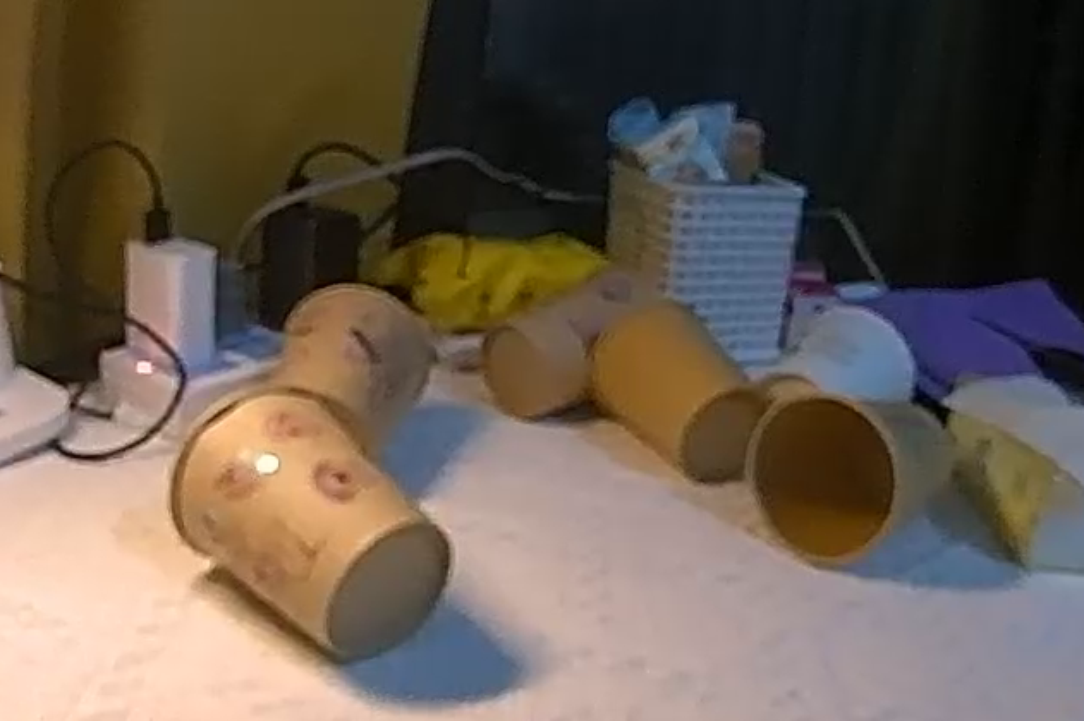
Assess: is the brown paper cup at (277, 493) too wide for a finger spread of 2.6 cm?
yes
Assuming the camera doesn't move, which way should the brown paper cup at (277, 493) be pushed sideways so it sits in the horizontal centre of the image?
right
